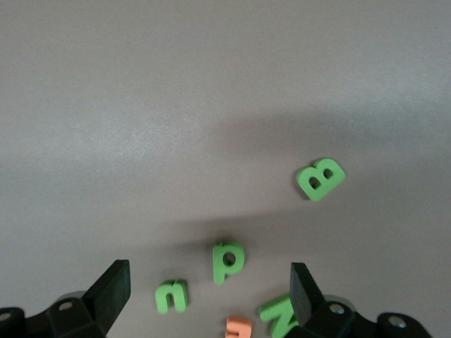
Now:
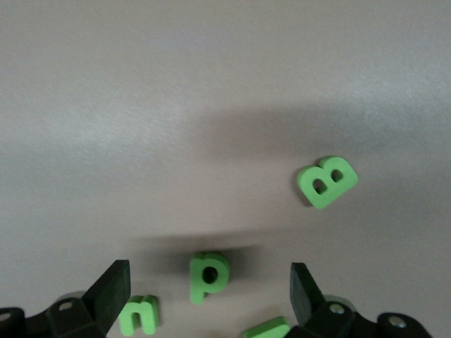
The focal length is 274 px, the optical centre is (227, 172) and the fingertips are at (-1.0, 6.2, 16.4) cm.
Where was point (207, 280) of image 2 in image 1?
[227, 263]
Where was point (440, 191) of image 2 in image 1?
[414, 183]
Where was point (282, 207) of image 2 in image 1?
[284, 200]
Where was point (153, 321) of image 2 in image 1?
[183, 300]
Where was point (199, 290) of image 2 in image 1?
[221, 272]
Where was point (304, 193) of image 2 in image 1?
[302, 188]
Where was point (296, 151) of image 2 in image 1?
[295, 154]
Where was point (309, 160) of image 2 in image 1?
[305, 162]
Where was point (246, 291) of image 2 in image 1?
[259, 271]
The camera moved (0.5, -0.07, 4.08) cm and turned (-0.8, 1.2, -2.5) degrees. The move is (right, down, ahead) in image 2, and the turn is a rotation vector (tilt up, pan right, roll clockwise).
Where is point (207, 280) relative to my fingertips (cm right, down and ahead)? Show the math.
In image 1: (227, 263)
Lens distortion: small
Without the rotation = (227, 263) rotated by (0.8, -1.2, 2.5) degrees = (217, 259)
Shift in y = 259 - 280 = -21 px
Pixels from centre = 259 - 172 = 87 px
Depth = (focal length · move down - pixels from centre · move ahead) / shift = (274 · (-0.07) - 87 · 4.08) / (-21) = (-19.18 - 354.96) / (-21) = -374.14 / (-21) = 17.8 cm
Right of the camera = (x - centre x) · depth / focal length = (207 - 227) · 17.8 / 274 = -1.3 cm
Down from the camera = (y - centre y) · depth / focal length = (280 - 172) · 17.8 / 274 = 7.0 cm
From the fingertips = (right, down, depth) - fingertips = (-1.3, 7.0, 17.8) - (-1.0, 6.2, 16.4) = (-0.3, 0.8, 1.4) cm
Between the fingers? maybe
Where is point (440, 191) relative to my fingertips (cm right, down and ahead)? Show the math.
In image 1: (414, 183)
Lens distortion: small
Without the rotation = (414, 183) rotated by (0.8, -1.2, 2.5) degrees = (405, 187)
Shift in x = 405 - 440 = -35 px
Pixels from centre = 405 - 227 = 178 px
Depth = (focal length · move right - pixels from centre · move ahead) / shift = (274 · 0.5 - 178 · 4.08) / (-35) = (137 - 726.24) / (-35) = -589.24 / (-35) = 16.8 cm
Right of the camera = (x - centre x) · depth / focal length = (440 - 227) · 16.8 / 274 = 13.1 cm
Down from the camera = (y - centre y) · depth / focal length = (191 - 172) · 16.8 / 274 = 1.2 cm
From the fingertips = (right, down, depth) - fingertips = (13.1, 1.2, 16.8) - (-1.0, 6.2, 16.4) = (14.1, -5.0, 0.4) cm
Between the fingers? no
